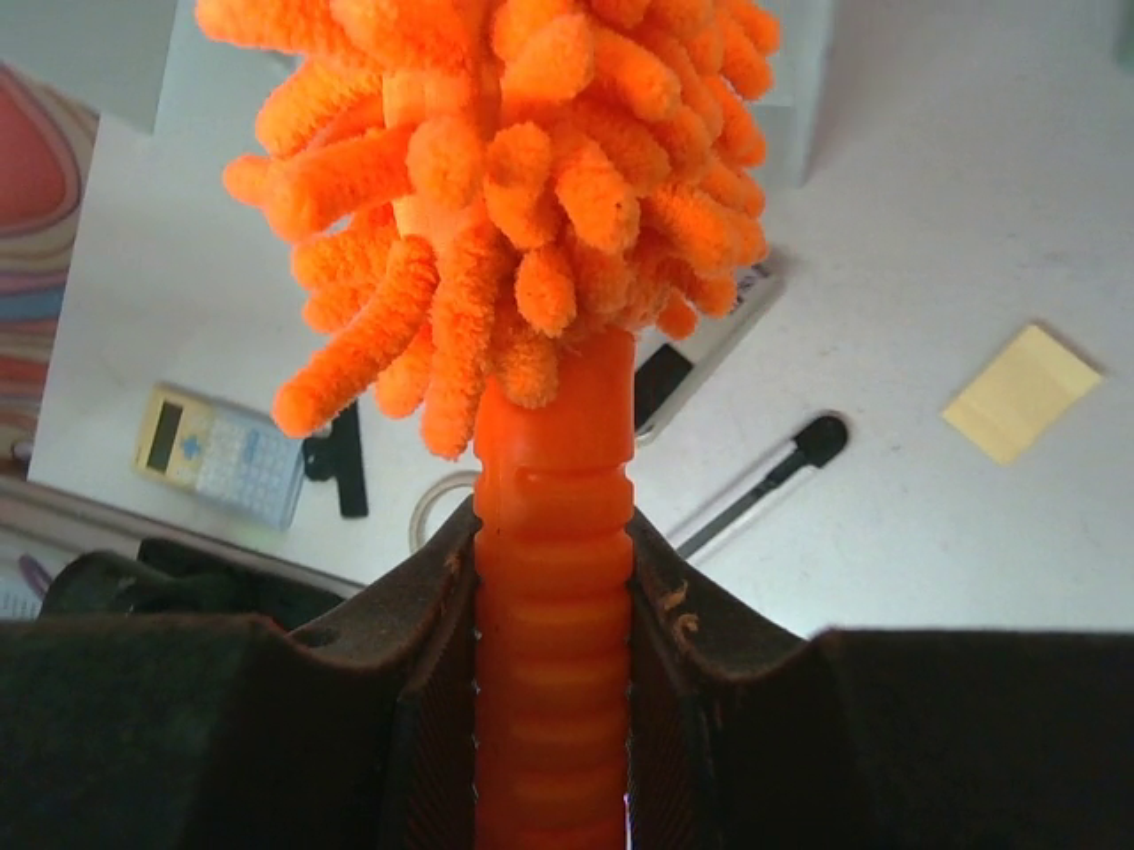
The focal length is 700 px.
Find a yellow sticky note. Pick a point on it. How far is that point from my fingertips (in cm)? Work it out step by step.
Where the fingertips would meet: at (557, 514), depth ~ 14.9 cm
Yellow sticky note: at (1023, 390), depth ~ 43.1 cm
Forward = object depth - fingertip depth = 43.1 - 14.9 = 28.2 cm
Right of the fingertips ~ 28.5 cm
Down from the fingertips ~ -4.3 cm
Straight-line distance = sqrt(forward**2 + right**2 + down**2) = sqrt(28.2**2 + 28.5**2 + (-4.3)**2) = 40.3 cm
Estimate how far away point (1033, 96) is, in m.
0.440
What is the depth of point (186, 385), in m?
0.606
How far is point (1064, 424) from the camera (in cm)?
42.8
